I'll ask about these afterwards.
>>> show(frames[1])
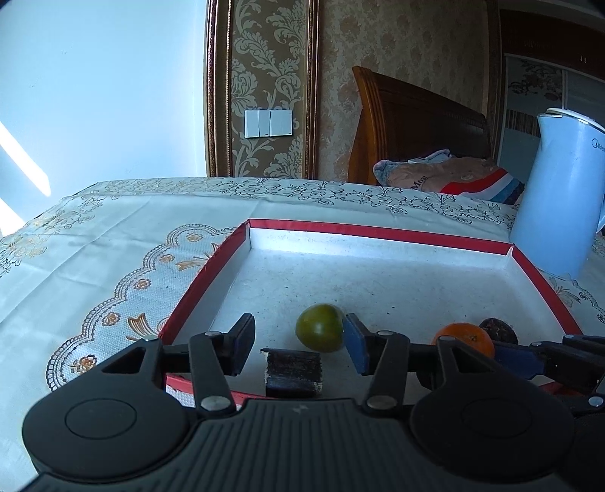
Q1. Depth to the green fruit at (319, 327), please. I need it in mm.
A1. 177 millimeters

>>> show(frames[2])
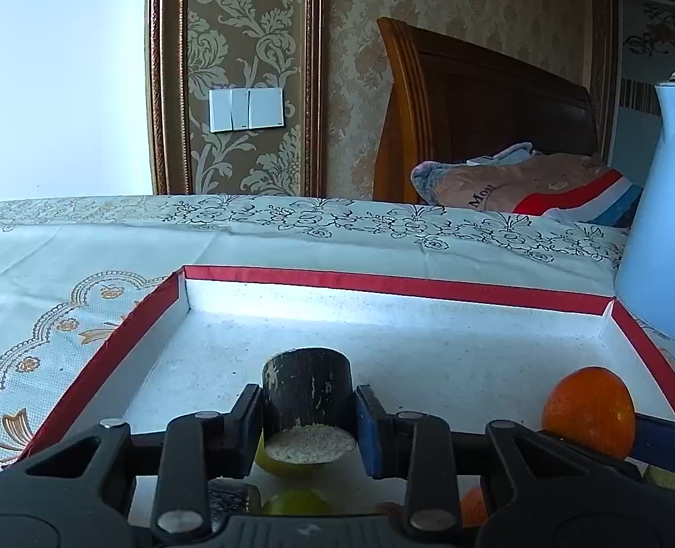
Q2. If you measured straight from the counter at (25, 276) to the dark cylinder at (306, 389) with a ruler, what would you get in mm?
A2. 344 millimeters

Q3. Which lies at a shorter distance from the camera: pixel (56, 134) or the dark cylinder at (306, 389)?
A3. The dark cylinder at (306, 389)

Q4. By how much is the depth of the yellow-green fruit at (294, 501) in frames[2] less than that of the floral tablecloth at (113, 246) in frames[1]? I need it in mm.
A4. 175 millimeters

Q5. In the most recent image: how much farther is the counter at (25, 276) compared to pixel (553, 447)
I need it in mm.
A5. 247 millimeters

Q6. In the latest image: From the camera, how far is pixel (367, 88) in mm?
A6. 1105 millimeters

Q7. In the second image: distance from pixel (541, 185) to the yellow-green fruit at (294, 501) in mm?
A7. 1213 millimeters

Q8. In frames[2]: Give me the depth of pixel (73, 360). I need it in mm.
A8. 234 millimeters

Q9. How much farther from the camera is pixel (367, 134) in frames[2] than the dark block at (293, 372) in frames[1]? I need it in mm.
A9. 1025 millimeters

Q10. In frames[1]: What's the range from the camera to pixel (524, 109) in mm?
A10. 2239 millimeters

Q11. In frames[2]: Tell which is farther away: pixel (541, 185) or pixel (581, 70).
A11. Pixel (581, 70)

